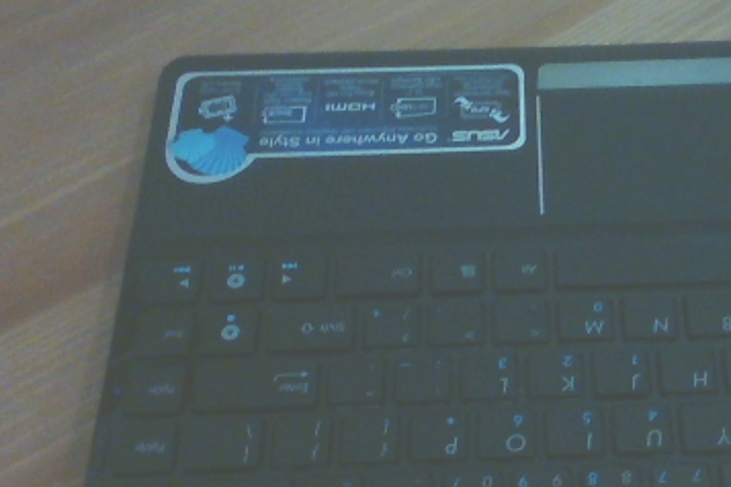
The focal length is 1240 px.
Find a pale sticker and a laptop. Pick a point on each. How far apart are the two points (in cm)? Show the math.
Pale sticker: at (347, 125), depth ≈ 37.3 cm
Laptop: at (633, 397), depth ≈ 32.8 cm
Difference across the image ≈ 11.4 cm
Depth difference = 37.3 − 32.8 = 4.5 cm
Distance = √(difference across the image² + depth difference²) = √(11.4² + 4.5²) = 12.3 cm
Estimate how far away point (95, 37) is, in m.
0.414
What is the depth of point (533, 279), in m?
0.345
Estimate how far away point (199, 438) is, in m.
0.323
